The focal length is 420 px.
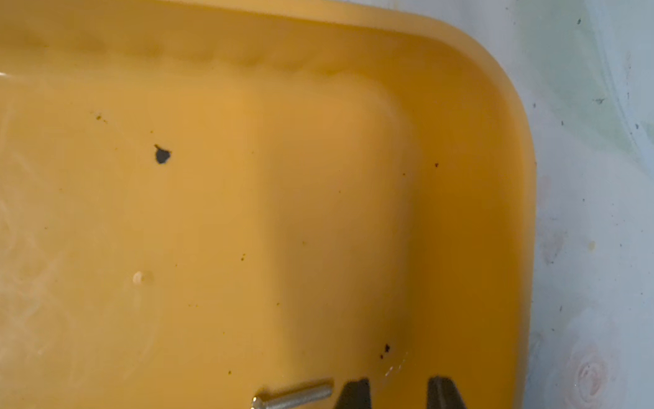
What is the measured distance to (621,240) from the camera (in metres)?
0.261

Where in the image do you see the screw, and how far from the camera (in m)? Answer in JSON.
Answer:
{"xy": [293, 401], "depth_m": 0.192}

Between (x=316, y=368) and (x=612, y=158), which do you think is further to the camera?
(x=612, y=158)

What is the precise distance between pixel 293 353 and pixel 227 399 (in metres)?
0.029

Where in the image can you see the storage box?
(238,30)

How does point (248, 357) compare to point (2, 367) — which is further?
point (248, 357)

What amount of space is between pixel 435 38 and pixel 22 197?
140 mm

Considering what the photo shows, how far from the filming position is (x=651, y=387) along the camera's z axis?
30.2 centimetres

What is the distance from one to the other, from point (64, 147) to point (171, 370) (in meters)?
0.084

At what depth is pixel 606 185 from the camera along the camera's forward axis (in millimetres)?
248

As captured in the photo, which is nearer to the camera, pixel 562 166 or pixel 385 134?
pixel 385 134

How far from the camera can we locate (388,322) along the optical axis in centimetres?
20.5

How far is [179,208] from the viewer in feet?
0.538

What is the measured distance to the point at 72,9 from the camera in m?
0.107

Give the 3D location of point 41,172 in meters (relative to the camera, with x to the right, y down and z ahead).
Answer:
(-0.089, -0.011, 0.148)

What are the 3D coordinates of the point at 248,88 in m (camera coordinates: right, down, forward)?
(-0.029, -0.042, 0.163)

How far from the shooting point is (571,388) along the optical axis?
266mm

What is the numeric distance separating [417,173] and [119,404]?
0.466 feet

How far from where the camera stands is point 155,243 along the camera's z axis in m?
0.164
